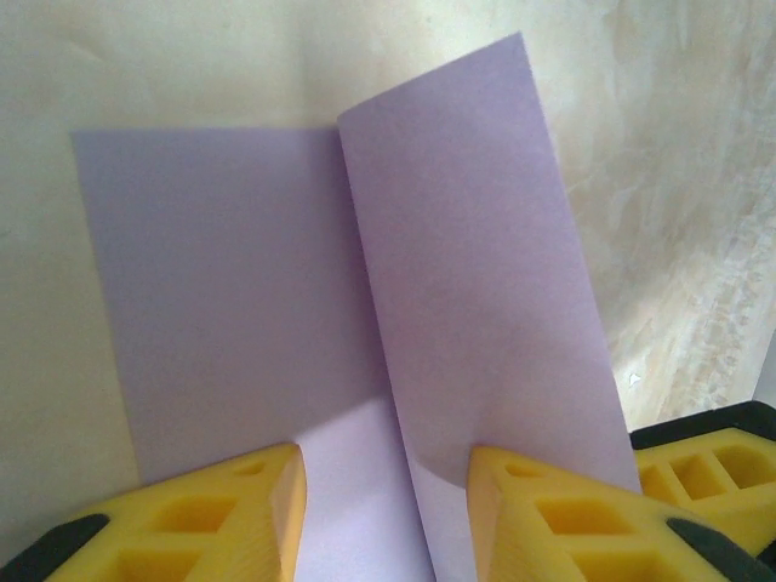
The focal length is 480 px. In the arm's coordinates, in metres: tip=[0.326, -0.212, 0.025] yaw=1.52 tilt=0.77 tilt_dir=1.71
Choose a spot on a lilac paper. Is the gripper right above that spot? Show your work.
Lilac paper: at (494, 342)
Going straight down, the gripper lands at: (345, 442)
Gap right in the picture: about 0.009 m
Gap up in the picture: about 0.031 m
Picture right, in the arm's axes = (cos(yaw), sin(yaw)) = (cos(1.52), sin(1.52)) = (0.051, 0.999)
Picture up, in the arm's axes = (-sin(yaw), cos(yaw)) = (-0.999, 0.051)
Move = gap right * picture right + gap up * picture up = 0.009 * (0.051, 0.999) + 0.031 * (-0.999, 0.051) = (-0.031, 0.011) m
Goal = tip + move = (0.326, -0.212) + (-0.031, 0.011) = (0.295, -0.201) m
Length of the move = sqrt((-0.031)^2 + 0.011^2) = 0.033 m
Lined up (within 0.02 m)? 0.033 >= 0.02, so no
